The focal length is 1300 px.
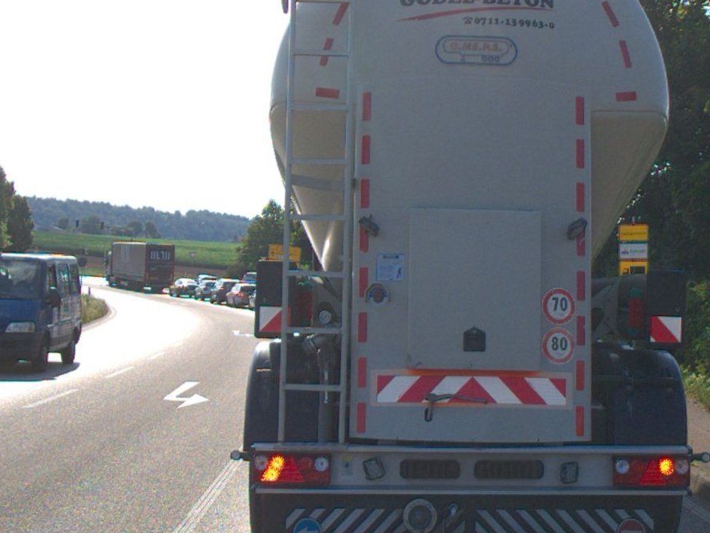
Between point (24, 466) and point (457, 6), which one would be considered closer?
point (457, 6)

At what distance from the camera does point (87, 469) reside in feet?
37.6

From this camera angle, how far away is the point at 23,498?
9.95 metres

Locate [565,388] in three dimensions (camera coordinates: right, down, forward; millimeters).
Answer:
(1161, 641, 7087)

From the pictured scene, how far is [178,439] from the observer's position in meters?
14.0

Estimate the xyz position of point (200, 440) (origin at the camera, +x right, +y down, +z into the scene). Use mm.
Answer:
(-1620, 1752, 13793)

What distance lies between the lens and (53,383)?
847 inches

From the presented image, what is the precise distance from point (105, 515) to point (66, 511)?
17.7 inches

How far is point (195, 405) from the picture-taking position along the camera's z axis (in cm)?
1810

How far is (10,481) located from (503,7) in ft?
19.2

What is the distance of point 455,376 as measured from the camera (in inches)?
277

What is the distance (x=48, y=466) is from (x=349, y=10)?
18.9 ft

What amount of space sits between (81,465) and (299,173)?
4508 millimetres

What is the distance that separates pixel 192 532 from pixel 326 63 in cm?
303

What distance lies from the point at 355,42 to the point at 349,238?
1352 mm

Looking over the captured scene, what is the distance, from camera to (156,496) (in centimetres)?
1006

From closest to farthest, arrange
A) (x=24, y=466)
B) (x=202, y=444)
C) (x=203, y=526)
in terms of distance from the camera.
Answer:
(x=203, y=526) < (x=24, y=466) < (x=202, y=444)

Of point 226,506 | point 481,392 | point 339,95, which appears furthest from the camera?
point 226,506

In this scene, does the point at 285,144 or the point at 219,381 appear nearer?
the point at 285,144

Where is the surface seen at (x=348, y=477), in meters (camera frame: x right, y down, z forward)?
(-0.03, 1.10, 7.08)

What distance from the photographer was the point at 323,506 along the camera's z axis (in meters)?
7.10

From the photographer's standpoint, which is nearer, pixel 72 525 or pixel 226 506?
pixel 72 525

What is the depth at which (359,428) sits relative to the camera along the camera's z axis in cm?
681
